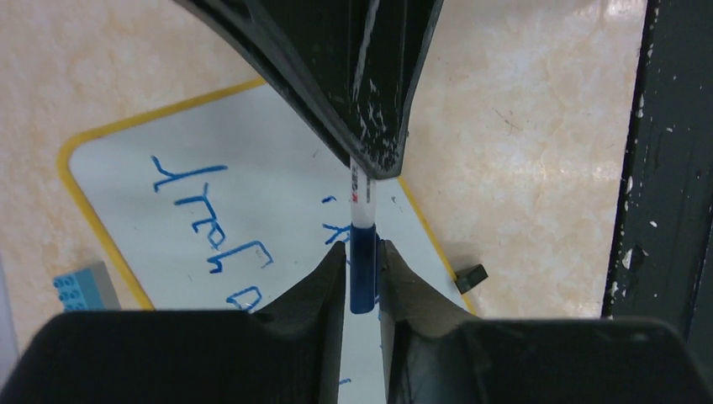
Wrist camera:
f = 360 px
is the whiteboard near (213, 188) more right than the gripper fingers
no
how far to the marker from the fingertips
about 0.8 centimeters
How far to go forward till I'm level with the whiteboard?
about 7.6 centimeters
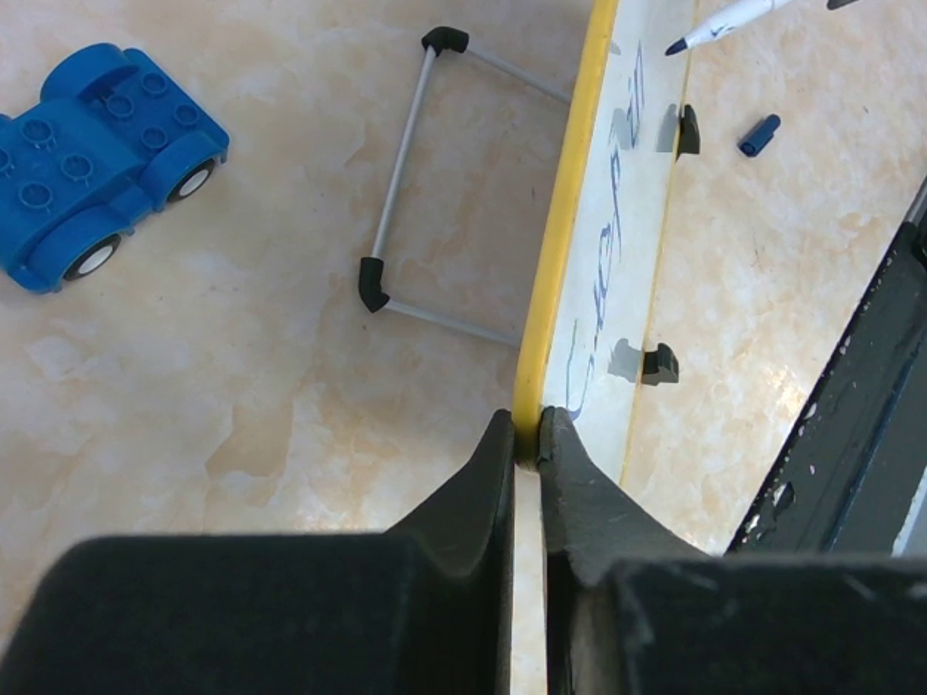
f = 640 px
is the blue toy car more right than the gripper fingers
no
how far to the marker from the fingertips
about 14.9 centimeters
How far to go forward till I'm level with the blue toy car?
about 10.0 centimeters
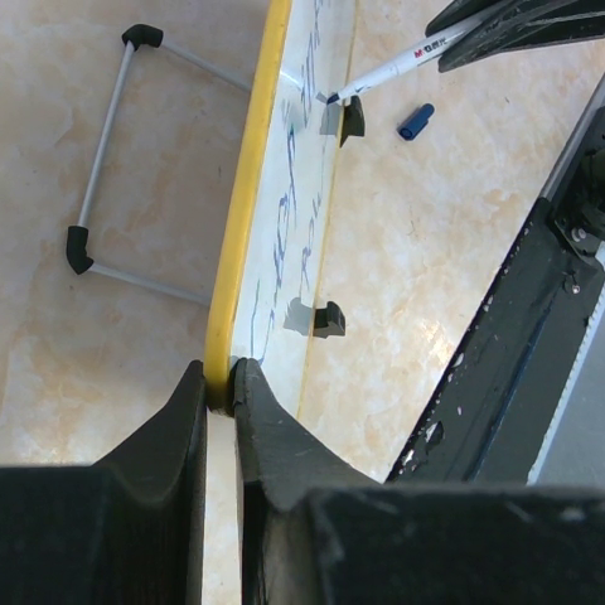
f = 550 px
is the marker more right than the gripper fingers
yes
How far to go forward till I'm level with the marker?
about 17.4 centimeters
